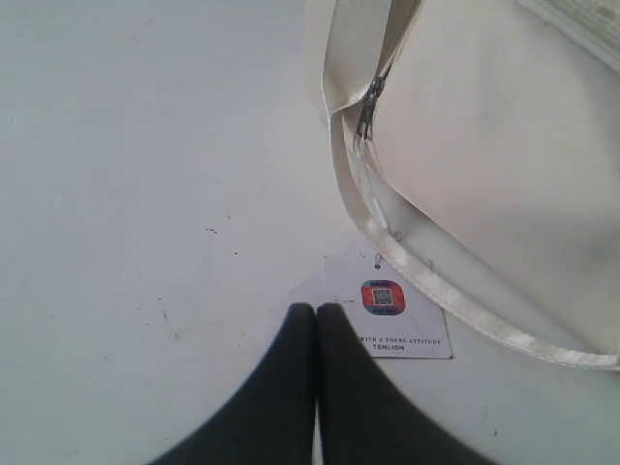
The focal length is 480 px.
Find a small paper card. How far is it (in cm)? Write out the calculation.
Position in the image: (392, 312)
Edge pixels: (323, 264), (427, 358)
Apparent size = √((427 - 323)² + (358 - 264)²) = 140 px
True size ≈ 8.4 cm
Depth = focal length · true size / apparent size = 480 · 8.4 / 140 = 28.8 cm
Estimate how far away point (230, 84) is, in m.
0.473
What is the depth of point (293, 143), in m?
0.404
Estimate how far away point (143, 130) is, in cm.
41.8
